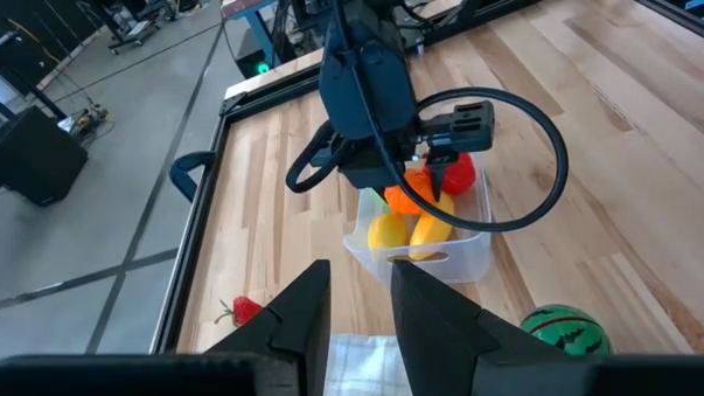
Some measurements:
**If the strawberry at (x=245, y=307) is handed over to where the green fruit at (x=557, y=322) sits, which way does it travel in the image, right or left?**
right

**After mirroring the image left-to-right, would the green fruit at (x=557, y=322) sit to the right or left of the strawberry at (x=245, y=307)?**
left

